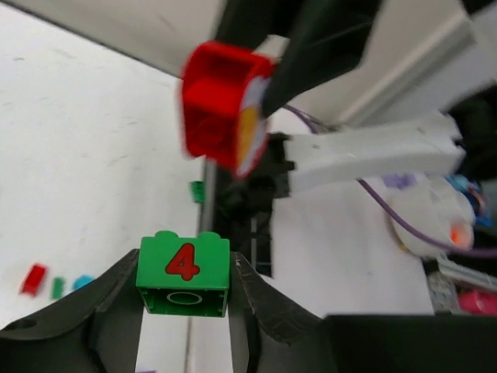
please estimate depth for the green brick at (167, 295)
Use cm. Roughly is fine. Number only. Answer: 13
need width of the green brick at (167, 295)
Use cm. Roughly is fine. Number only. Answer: 3
